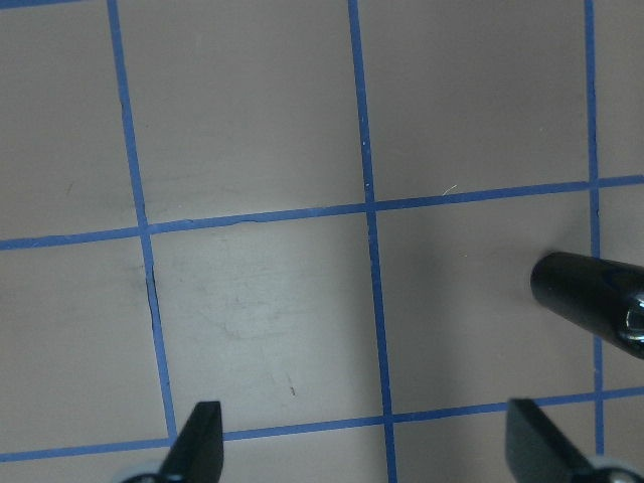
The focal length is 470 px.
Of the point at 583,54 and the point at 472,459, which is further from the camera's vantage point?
the point at 472,459

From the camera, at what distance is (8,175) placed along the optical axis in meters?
0.480

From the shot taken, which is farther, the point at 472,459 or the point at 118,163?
the point at 472,459

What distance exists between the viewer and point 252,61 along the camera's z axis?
0.474 meters

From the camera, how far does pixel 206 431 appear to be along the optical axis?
0.128 metres

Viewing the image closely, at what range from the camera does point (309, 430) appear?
521mm

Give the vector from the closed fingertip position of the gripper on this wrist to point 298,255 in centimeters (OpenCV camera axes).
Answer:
(-4.2, -4.3, 33.8)

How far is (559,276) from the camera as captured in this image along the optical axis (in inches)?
17.81

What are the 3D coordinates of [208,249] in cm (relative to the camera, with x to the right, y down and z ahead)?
(-12.5, 0.9, 49.5)

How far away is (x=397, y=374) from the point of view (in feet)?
1.695

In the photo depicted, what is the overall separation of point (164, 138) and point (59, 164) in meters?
0.112

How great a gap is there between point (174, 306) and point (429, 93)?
0.351 metres

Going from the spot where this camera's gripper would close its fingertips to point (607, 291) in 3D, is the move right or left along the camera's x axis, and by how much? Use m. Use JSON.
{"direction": "right", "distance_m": 0.216}

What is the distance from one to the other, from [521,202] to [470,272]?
0.092 m

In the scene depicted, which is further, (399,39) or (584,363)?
(584,363)

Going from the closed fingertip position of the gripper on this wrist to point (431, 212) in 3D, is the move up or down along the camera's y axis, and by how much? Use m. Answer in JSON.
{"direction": "up", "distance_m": 0.088}

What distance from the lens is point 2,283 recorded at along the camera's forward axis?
19.40 inches

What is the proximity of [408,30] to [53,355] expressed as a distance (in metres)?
0.509

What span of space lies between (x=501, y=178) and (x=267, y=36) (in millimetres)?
285

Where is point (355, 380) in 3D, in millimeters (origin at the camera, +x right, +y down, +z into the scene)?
(32, 155, 516)

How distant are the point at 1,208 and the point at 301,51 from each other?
0.352 meters

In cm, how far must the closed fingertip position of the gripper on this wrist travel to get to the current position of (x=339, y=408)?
38.1

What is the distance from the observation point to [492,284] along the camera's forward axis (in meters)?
0.508

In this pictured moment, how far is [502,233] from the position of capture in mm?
502

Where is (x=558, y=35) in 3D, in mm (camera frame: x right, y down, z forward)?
(240, -212, 479)
